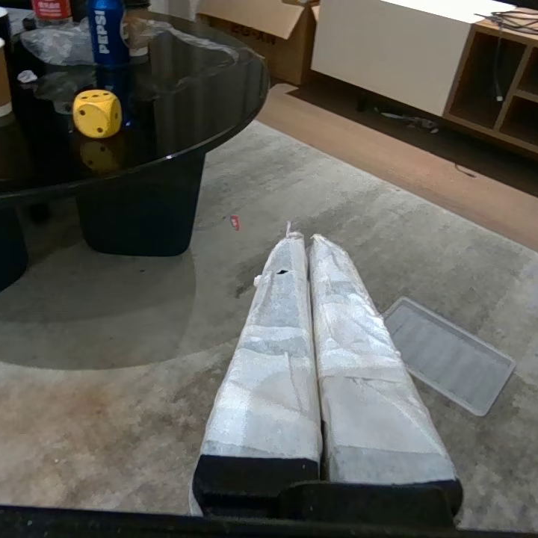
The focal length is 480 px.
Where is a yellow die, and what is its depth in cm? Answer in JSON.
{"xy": [98, 114], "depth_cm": 63.3}
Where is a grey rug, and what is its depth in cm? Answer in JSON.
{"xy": [35, 404], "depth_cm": 83.0}
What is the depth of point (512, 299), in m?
1.13
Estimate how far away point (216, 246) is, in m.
1.19
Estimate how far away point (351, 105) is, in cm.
197.3
